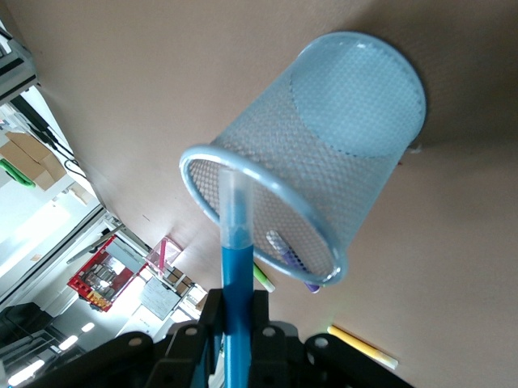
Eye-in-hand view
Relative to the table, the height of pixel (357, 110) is 5 cm.
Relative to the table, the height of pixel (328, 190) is 8 cm.
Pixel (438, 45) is 0 cm above the table.
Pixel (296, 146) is 8 cm above the table.
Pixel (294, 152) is 8 cm above the table.
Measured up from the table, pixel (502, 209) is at 0 cm.
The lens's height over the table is 15 cm.
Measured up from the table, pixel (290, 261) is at 9 cm.
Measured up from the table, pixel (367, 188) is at 7 cm.
